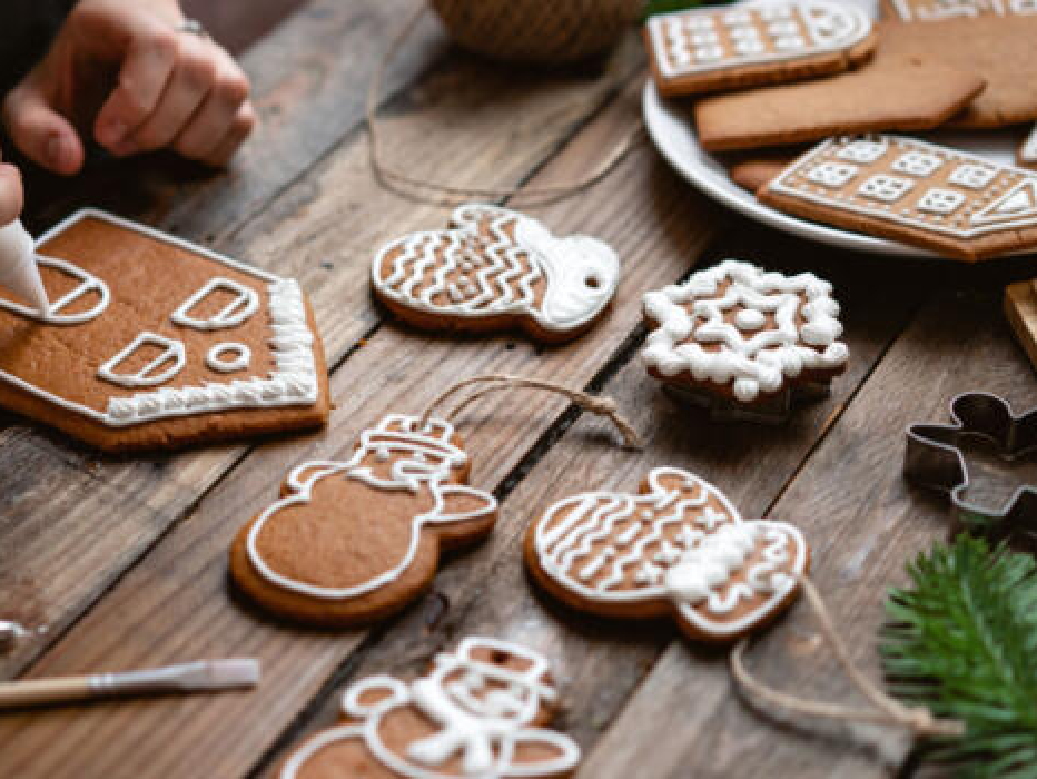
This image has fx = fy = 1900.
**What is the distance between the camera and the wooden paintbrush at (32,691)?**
64.9 centimetres

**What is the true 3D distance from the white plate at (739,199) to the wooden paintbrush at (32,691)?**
38.2 centimetres

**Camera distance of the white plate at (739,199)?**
84.3 centimetres

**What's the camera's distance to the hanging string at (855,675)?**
64.1 centimetres

